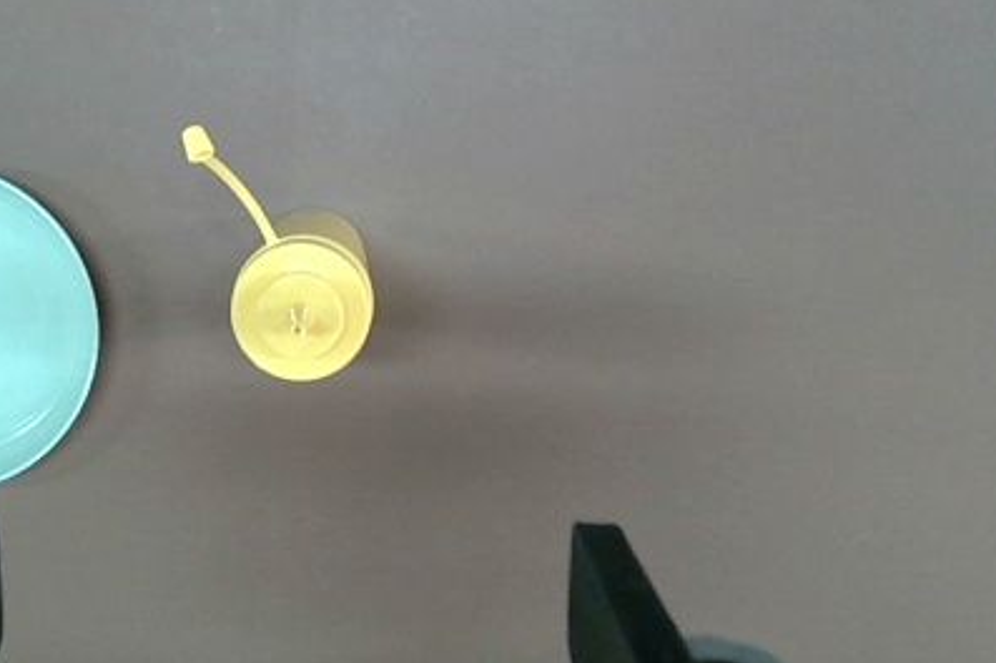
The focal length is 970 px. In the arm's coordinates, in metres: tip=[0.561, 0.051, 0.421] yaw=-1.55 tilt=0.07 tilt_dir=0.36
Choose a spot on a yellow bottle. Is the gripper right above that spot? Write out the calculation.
Yellow bottle: at (304, 290)
Going straight down, the gripper lands at: (341, 305)
Gap right in the picture ≈ -0.016 m
Gap up in the picture ≈ 0.006 m
Picture right, in the arm's axes = (cos(yaw), sin(yaw)) = (cos(-1.55), sin(-1.55)) = (0.021, -1.000)
Picture up, in the arm's axes = (-sin(yaw), cos(yaw)) = (1.000, 0.021)
Move = gap right * picture right + gap up * picture up = -0.016 * (0.021, -1.000) + 0.006 * (1.000, 0.021) = (0.006, 0.016) m
Target = tip + move = (0.561, 0.051) + (0.006, 0.016) = (0.567, 0.067) m
Length of the move = sqrt(0.006^2 + 0.016^2) = 0.017 m
Lined up (within 0.02 m)? 0.017 < 0.02, so yes
